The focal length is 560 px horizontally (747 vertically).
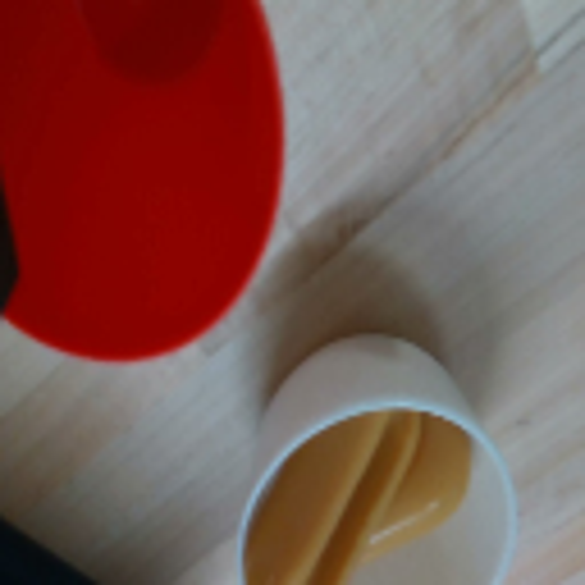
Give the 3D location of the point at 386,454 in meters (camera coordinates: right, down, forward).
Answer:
(0.035, 0.046, 0.212)

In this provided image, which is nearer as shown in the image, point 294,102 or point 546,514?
point 294,102

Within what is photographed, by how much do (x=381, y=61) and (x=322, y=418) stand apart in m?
0.09

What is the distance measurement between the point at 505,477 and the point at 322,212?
0.312 ft

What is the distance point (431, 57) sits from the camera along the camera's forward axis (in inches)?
7.40

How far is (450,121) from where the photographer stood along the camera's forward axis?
0.20 meters

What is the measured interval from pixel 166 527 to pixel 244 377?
0.07 m

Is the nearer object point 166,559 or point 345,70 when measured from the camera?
point 345,70

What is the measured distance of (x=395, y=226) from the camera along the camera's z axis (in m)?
0.21

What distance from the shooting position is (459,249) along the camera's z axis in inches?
8.62

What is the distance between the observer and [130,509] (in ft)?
0.85

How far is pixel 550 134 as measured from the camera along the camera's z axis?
20.3cm

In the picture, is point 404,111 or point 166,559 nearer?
point 404,111

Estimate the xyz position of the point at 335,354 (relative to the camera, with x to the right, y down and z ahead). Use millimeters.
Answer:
(16, 18, 211)

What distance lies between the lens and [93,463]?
0.25 meters

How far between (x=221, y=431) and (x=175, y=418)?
0.066ft

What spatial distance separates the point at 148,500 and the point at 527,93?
7.86 inches

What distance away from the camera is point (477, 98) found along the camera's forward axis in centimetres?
19.5

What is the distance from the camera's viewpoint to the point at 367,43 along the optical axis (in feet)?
0.61

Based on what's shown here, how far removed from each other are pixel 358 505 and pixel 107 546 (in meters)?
0.13

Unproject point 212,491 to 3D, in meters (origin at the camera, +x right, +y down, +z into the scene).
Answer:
(-0.037, 0.068, 0.258)
